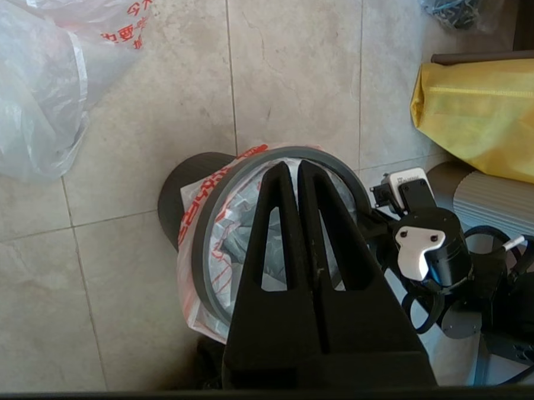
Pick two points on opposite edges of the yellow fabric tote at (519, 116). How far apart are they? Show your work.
True size ≈ 23.8 cm
Opposite edges: (514, 179), (525, 59)
Size in the image = √((525 − 514)² + (179 − 59)²) = 121 px
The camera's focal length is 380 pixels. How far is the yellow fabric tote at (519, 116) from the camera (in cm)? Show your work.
Depth = focal length × true size / size in the image = 380 × 23.8 / 121 = 74.7 cm
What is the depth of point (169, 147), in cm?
68.5
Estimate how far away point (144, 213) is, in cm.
69.2
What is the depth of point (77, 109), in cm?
53.3
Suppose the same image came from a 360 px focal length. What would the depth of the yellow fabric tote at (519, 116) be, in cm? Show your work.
Depth = focal length × true size / size in the image = 360 × 23.8 / 121 = 70.8 cm
